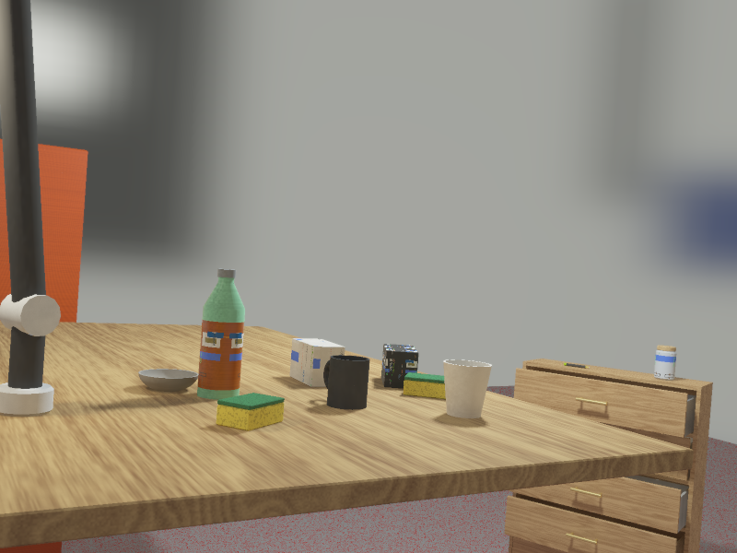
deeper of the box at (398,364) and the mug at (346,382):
The box
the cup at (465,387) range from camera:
1.21 meters
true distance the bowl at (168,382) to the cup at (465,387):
0.48 meters
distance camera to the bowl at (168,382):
1.23 meters
